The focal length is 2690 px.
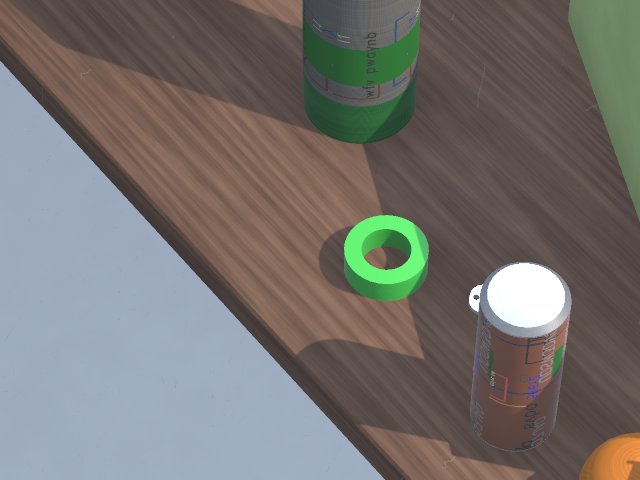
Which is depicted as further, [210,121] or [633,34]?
[210,121]

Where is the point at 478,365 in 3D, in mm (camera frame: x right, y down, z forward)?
(94, 75, 1597)

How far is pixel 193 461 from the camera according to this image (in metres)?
2.569

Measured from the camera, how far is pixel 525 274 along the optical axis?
156.2 centimetres

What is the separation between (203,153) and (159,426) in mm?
847

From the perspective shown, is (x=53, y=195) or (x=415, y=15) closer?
(x=415, y=15)

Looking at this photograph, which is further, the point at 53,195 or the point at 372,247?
the point at 53,195

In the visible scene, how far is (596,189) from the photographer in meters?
1.766

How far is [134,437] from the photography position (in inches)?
101.76

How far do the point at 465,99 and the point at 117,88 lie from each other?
0.235 meters

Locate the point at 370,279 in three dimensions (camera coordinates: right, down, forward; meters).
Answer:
(0.032, 0.025, 1.700)

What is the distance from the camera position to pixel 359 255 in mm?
1711

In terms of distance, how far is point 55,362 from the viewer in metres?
2.635

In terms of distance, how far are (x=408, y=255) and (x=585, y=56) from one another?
20.2cm

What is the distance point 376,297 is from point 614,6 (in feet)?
0.788

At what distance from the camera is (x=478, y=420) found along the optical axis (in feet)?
5.374

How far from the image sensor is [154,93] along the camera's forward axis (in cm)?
181.3

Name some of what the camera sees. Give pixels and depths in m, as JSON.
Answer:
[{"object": "can", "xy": [519, 355], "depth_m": 1.557}]
